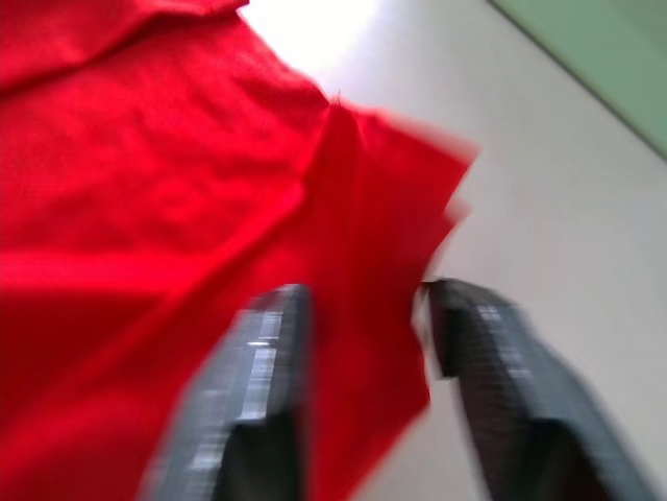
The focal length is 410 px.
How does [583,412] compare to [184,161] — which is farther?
[184,161]

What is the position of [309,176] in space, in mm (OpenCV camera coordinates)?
(-7, -21, 120)

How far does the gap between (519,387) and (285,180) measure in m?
0.084

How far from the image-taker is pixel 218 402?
0.060 m

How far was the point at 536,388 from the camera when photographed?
6.2cm

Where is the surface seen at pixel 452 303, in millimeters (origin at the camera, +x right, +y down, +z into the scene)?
(24, 11, 82)

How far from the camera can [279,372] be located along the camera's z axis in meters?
0.065

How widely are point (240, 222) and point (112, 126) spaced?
0.149ft

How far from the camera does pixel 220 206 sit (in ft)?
0.368

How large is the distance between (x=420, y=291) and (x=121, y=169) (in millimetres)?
84

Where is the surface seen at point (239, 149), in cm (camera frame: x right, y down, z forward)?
(-2.8, -2.9, 12.1)

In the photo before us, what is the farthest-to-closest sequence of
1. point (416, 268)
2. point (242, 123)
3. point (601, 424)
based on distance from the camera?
point (242, 123) > point (416, 268) > point (601, 424)

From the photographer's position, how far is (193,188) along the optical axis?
11.2cm

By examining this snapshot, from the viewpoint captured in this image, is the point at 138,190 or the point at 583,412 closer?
the point at 583,412

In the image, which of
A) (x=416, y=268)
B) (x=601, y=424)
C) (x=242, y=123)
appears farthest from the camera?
(x=242, y=123)

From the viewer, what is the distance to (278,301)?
3.28 inches

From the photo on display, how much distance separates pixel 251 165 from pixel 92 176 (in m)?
0.042

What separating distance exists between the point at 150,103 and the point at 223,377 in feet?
0.299

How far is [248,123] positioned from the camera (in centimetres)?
12.6

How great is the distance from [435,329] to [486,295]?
0.048 ft

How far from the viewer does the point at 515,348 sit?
6.8cm

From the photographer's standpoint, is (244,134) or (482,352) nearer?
(482,352)

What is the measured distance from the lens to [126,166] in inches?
4.28
